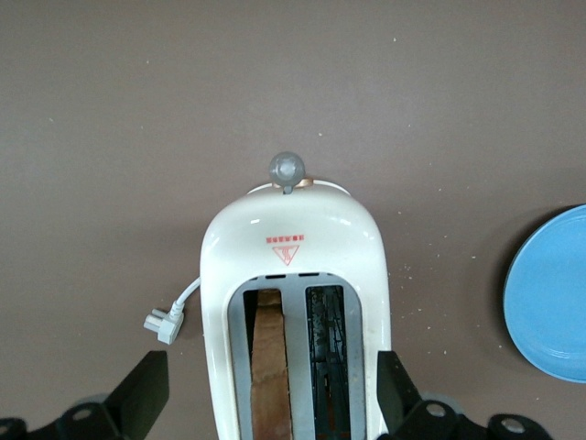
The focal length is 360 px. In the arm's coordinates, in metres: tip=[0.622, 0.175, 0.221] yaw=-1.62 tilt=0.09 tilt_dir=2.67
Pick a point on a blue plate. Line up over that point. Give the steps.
Blue plate: at (546, 280)
Going straight down, the gripper lands at: (284, 298)
Offset right in the image ~ 0.276 m
Offset up in the image ~ -0.043 m (measured parallel to the ground, though from here the point appears above the landing spot)
Image right, in the arm's axes = (cos(yaw), sin(yaw)) = (cos(-1.62), sin(-1.62)) = (-0.049, -0.999)
Image up, in the arm's axes = (-sin(yaw), cos(yaw)) = (0.999, -0.049)
Move = offset right * image right + offset up * image up = 0.276 * (-0.049, -0.999) + (-0.043) * (0.999, -0.049) = (-0.056, -0.274) m
Goal = tip + move = (0.622, 0.175) + (-0.056, -0.274) = (0.566, -0.099) m
Distance to move = sqrt((-0.056)**2 + (-0.274)**2) = 0.280 m
Lined up already (within 0.02 m)? 0.280 >= 0.02, so no
